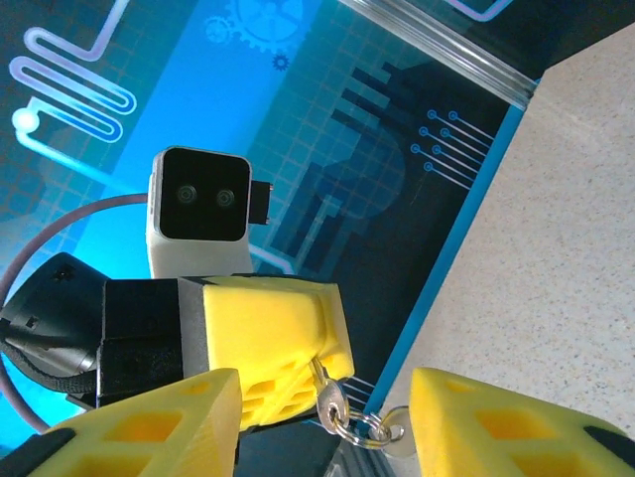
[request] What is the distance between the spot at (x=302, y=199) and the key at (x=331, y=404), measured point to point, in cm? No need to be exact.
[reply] Close to 63cm.
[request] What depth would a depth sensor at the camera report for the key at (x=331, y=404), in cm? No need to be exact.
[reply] 10cm from the camera.
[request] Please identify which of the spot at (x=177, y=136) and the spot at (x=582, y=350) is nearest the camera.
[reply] Pretty sure it's the spot at (x=582, y=350).
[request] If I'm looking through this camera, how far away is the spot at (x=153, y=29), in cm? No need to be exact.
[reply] The spot at (x=153, y=29) sits about 67cm away.
